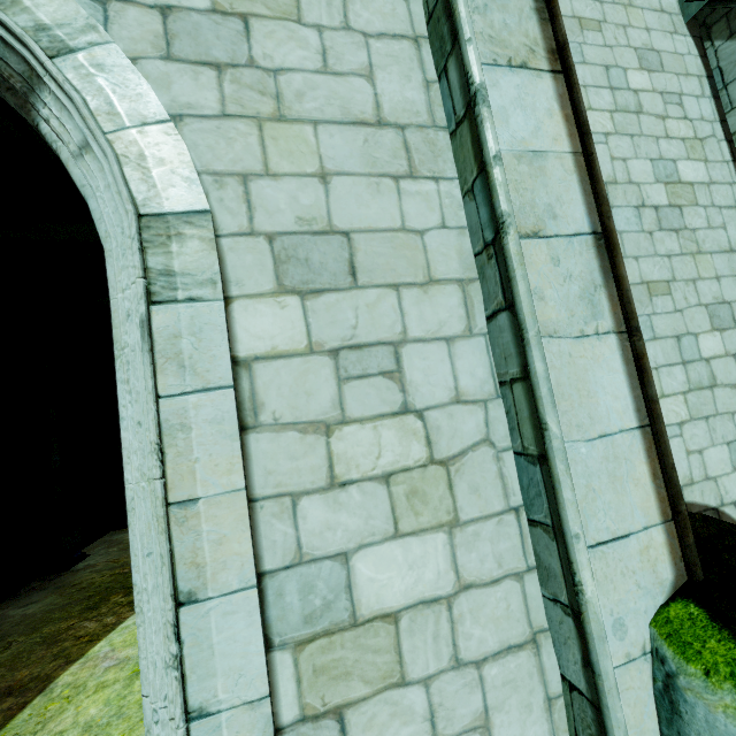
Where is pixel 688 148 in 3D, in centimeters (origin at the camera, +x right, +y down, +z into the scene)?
(432, -296, 497)

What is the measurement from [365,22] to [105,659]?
6.18 metres

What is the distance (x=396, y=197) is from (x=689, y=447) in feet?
14.6

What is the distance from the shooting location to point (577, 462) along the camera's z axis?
181 centimetres

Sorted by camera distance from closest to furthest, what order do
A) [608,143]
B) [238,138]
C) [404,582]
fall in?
[404,582]
[238,138]
[608,143]

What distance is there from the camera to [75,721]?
3.13 m

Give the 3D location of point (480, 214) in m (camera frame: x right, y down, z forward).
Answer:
(0.65, -0.89, 2.12)

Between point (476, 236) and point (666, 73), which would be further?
point (666, 73)

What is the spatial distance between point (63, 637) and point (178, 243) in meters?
5.58

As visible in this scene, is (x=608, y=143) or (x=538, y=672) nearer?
(x=538, y=672)

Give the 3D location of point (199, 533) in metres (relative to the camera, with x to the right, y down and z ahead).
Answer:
(-0.73, 0.71, 1.59)

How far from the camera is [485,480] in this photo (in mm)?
2033

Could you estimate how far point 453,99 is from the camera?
87.4 inches

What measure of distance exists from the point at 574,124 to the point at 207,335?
2373 mm

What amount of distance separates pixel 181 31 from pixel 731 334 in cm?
634

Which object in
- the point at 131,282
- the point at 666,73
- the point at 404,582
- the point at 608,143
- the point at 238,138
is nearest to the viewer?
the point at 131,282

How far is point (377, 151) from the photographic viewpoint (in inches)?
86.0

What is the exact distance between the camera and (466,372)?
2.10 meters

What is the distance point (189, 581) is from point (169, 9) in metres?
2.90

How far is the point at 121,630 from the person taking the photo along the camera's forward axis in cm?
448

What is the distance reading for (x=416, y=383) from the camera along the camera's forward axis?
2021 mm

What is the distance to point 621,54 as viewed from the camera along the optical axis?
4930 millimetres

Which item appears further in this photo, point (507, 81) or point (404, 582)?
point (507, 81)
